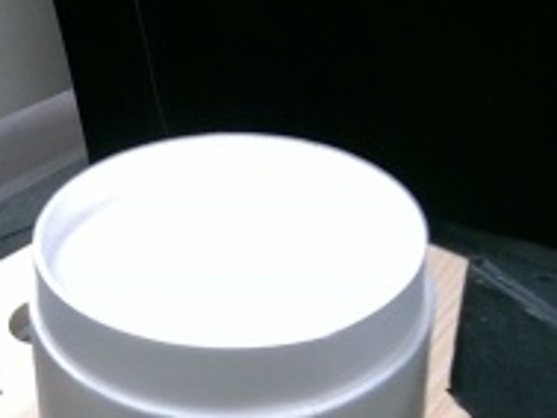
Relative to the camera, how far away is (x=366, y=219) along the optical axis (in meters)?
0.103

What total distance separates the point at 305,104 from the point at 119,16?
45.1cm

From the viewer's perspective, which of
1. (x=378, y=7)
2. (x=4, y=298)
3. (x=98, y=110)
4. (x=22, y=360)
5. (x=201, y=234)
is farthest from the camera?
(x=98, y=110)

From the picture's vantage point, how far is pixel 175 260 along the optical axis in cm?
9.6

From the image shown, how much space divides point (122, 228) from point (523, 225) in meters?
1.204

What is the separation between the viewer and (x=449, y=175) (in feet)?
4.086

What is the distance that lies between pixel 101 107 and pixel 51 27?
1.082ft

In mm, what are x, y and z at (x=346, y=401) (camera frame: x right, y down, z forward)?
(9, 26, 86)

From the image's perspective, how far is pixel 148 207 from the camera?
107 millimetres

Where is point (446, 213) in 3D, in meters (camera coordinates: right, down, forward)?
(0.307, 0.011, 1.284)

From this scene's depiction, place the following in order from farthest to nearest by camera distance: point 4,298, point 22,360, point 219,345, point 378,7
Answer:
point 378,7
point 4,298
point 22,360
point 219,345

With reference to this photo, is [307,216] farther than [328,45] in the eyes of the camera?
No

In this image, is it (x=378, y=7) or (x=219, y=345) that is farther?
(x=378, y=7)

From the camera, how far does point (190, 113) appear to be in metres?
1.490

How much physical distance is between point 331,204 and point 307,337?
0.032 metres

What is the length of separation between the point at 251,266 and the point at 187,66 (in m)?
1.395

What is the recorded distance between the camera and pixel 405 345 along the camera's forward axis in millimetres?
93

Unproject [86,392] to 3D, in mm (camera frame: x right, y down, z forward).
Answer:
(-27, 26, 86)

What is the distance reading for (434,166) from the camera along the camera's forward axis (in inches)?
49.34

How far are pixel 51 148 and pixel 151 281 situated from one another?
5.976 ft

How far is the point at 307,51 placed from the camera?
1272 mm

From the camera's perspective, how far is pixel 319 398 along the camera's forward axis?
0.084 m
